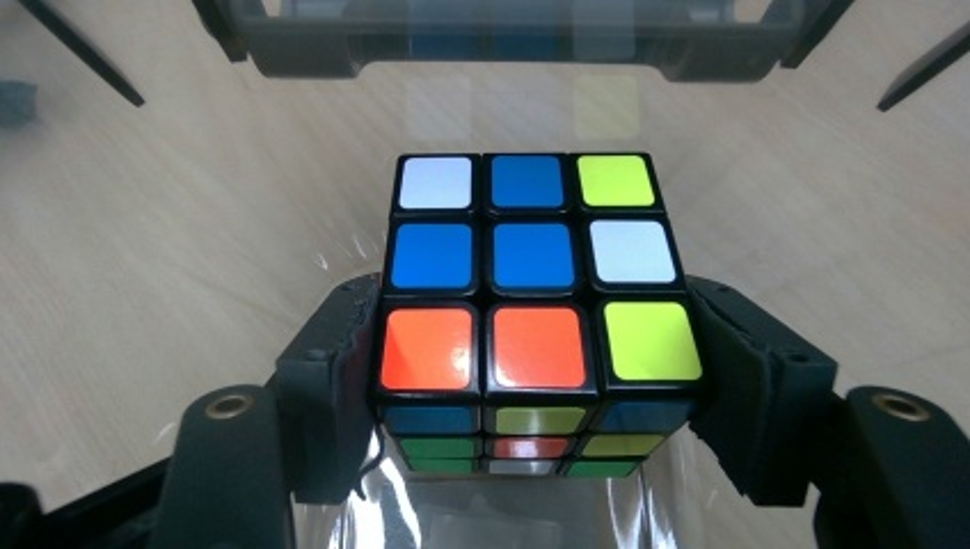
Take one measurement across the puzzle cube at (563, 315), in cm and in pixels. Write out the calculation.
Physical size ≈ 5.3 cm
Edge pixels: (380, 315), (689, 315)
Apparent size = 689 - 380 = 309 px
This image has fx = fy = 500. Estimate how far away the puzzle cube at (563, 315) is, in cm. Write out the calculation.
Distance from the camera = focal length · physical size / apparent size = 500 · 5.3 / 309 = 8.6 cm
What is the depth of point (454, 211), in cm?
9.7
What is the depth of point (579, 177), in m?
0.10
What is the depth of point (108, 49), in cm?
20.8
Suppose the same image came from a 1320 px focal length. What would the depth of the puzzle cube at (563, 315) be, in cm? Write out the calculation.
Distance from the camera = focal length · physical size / apparent size = 1320 · 5.3 / 309 = 22.6 cm
